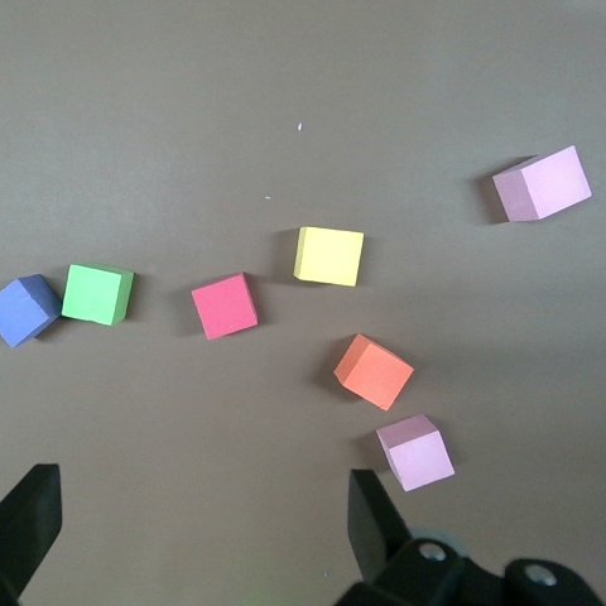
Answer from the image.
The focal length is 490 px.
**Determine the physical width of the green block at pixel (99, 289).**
7.1 cm

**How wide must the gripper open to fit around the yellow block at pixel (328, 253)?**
6.9 cm

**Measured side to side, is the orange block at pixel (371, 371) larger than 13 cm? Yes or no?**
no

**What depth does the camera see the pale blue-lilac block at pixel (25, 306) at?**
55.9 cm

